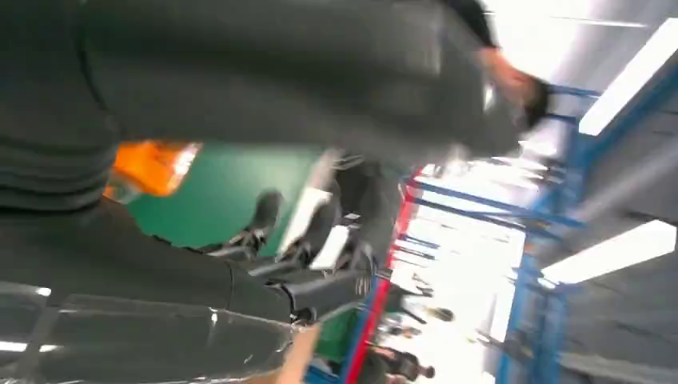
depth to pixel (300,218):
34 in.
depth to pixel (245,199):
24 in.
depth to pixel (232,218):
23 in.
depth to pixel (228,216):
23 in.
